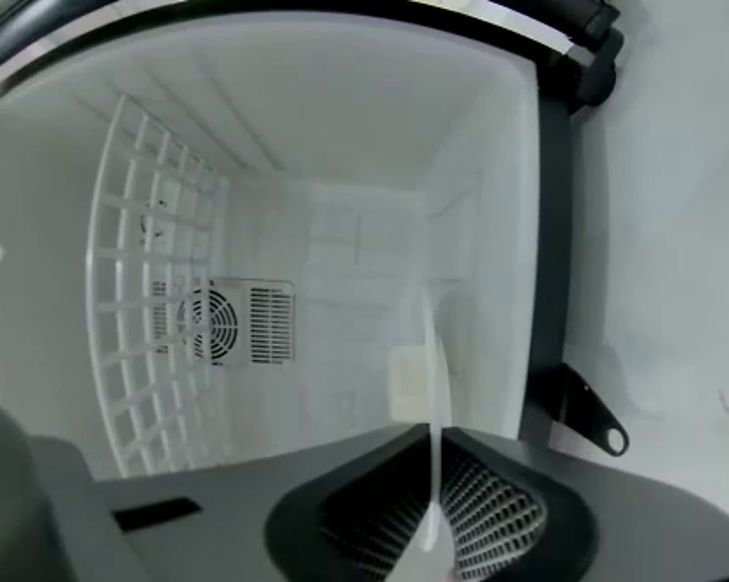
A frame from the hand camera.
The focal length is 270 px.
The range from the camera to the surface at x=553, y=360 is 11 cm.
Out of the surface at x=306, y=385 and the surface at x=634, y=443, the one further from the camera is the surface at x=306, y=385.
The estimated depth of the surface at x=668, y=203 from the camera is 7 cm.
The surface at x=634, y=443 and the surface at x=553, y=360 sit about 7 cm from each other.
The depth of the surface at x=535, y=364 is 11 cm.
The scene depth at the surface at x=537, y=60 is 10 cm.
